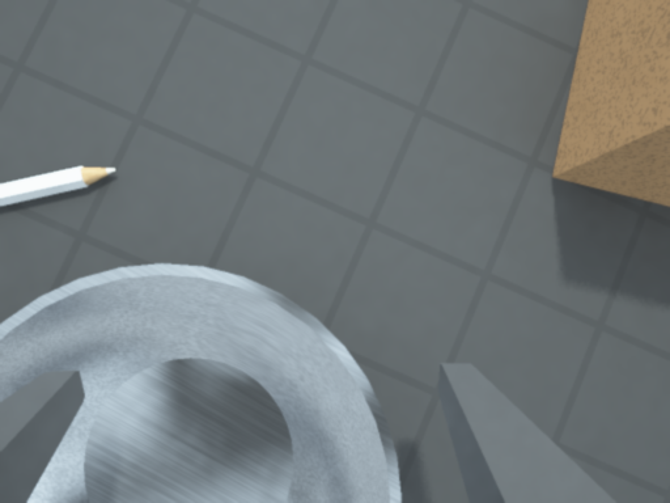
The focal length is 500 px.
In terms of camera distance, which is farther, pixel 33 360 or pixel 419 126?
pixel 419 126

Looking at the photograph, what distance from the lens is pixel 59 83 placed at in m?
0.175

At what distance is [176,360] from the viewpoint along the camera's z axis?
16.6cm

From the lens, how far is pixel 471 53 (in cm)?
18.3

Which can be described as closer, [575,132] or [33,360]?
[33,360]

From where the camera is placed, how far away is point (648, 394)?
0.178 metres

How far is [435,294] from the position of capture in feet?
0.578

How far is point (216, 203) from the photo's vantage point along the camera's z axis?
17.4cm

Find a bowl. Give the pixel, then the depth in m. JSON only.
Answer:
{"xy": [199, 393], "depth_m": 0.166}

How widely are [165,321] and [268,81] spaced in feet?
0.295

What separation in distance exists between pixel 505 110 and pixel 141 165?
131mm

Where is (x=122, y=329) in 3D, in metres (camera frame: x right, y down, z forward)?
(-0.066, 0.024, 0.154)

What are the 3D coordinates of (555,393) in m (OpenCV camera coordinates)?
(0.078, 0.050, 0.176)

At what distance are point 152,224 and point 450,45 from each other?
4.91 inches

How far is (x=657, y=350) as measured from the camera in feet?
0.587

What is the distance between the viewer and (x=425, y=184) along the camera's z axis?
17.9 cm

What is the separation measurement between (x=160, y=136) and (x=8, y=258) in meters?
0.066
